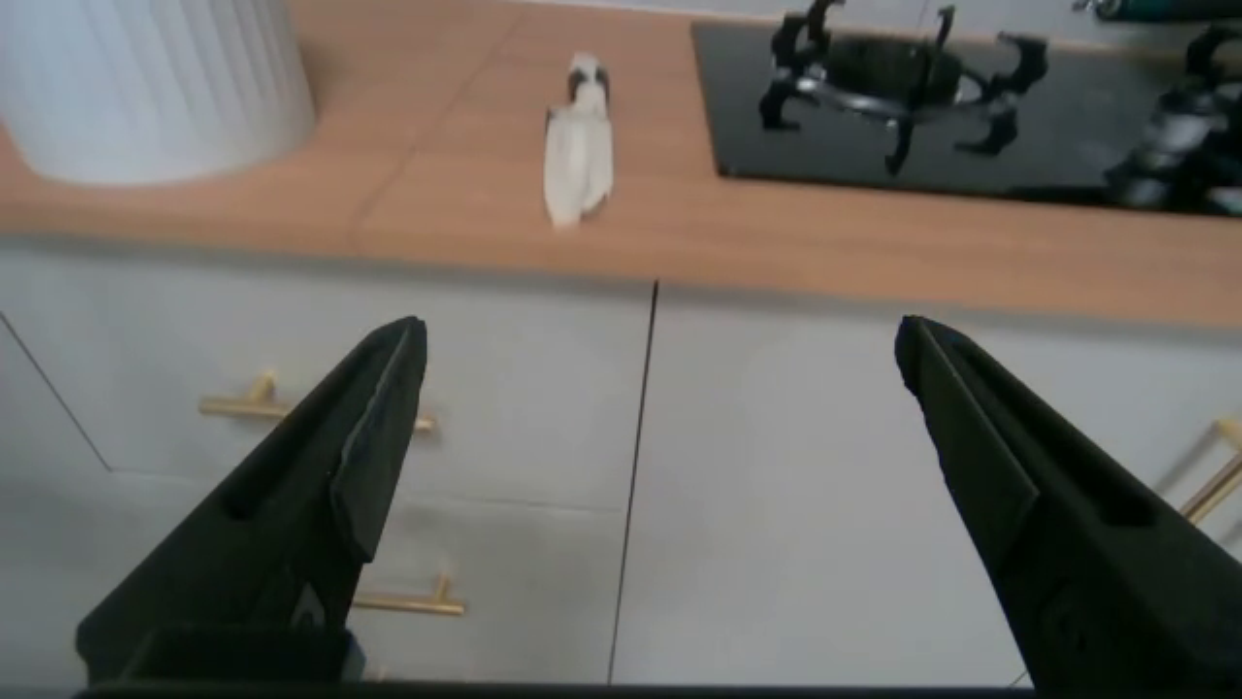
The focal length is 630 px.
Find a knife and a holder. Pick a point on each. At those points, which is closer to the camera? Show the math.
Knife: at (577, 156), depth ≈ 36.5 cm
Holder: at (156, 88), depth ≈ 32.0 cm
Depths: 32.0 < 36.5
Closer to the camera: holder
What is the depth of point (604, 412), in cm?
45.7
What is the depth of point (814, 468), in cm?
49.7
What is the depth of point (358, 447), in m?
0.091
